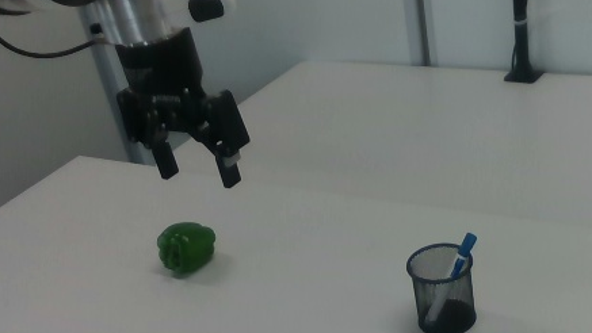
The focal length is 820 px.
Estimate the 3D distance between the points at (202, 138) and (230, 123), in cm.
3.6
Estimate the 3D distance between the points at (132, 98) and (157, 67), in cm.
9.6
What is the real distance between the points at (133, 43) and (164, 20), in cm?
4.3
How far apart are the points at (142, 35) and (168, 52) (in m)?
0.030
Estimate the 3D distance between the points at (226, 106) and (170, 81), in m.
0.059
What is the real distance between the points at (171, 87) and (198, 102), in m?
0.031
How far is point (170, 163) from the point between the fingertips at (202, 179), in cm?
4.7
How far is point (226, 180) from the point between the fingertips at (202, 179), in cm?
5.1
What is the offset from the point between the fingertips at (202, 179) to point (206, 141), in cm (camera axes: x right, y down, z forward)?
1.9, -3.5, -5.8
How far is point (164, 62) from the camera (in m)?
0.801
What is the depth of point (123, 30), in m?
0.774
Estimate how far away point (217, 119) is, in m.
0.823
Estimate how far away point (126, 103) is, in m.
0.878
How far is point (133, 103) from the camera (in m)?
0.882
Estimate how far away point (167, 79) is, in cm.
80.8
